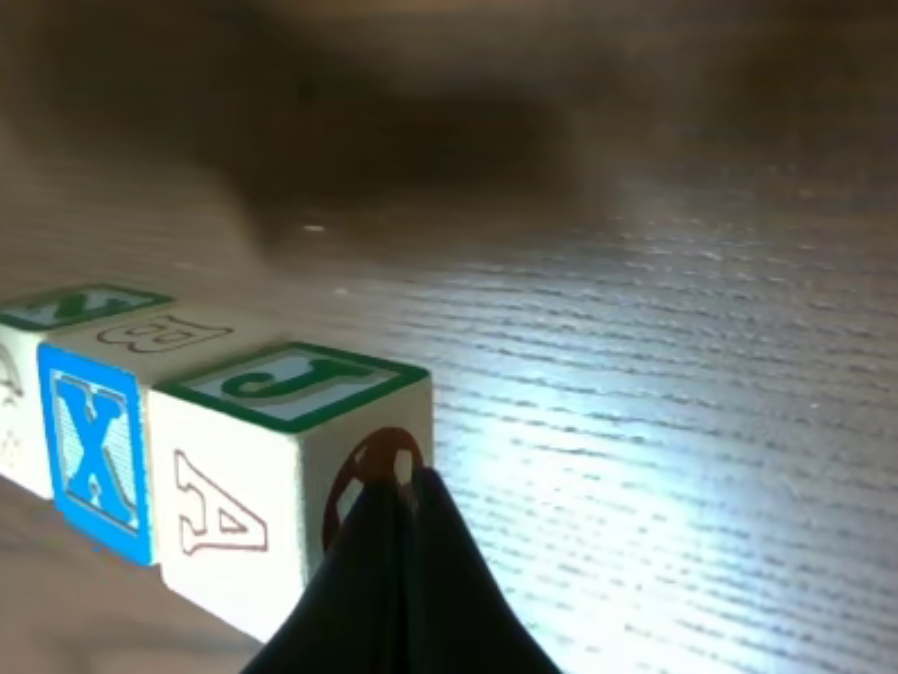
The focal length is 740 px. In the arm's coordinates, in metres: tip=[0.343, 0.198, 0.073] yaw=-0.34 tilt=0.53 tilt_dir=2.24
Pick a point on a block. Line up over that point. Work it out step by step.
Block: at (231, 505)
Where the gripper would land: (542, 368)
Gap right in the image ≈ -0.018 m
Gap up in the image ≈ 0.003 m
Image right, in the arm's axes = (cos(yaw), sin(yaw)) = (cos(-0.34), sin(-0.34)) = (0.943, -0.333)
Image up, in the arm's axes = (-sin(yaw), cos(yaw)) = (0.333, 0.943)
Move = gap right × image right + gap up × image up = -0.018 × (0.943, -0.333) + 0.003 × (0.333, 0.943) = (-0.016, 0.009) m
Goal = tip + move = (0.343, 0.198) + (-0.016, 0.009) = (0.327, 0.207) m
Distance to move = √((-0.016)² + 0.009²) = 0.018 m
Lined up before the move (within 0.02 m)? 0.018 < 0.02, so yes
